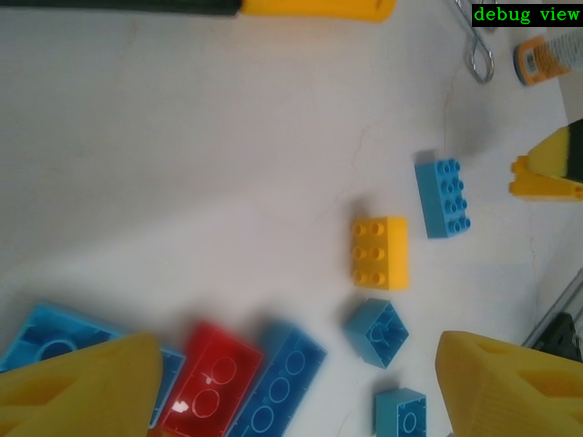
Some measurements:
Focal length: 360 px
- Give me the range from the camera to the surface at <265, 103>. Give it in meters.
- 0.223m
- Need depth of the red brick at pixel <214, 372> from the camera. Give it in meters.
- 0.171m
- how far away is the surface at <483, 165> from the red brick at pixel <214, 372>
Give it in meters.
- 0.327m
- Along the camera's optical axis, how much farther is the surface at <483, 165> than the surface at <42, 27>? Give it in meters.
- 0.203m
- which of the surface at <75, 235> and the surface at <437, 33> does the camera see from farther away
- the surface at <437, 33>
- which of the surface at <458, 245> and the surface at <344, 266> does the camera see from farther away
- the surface at <458, 245>
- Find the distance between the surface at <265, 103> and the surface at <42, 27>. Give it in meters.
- 0.116m
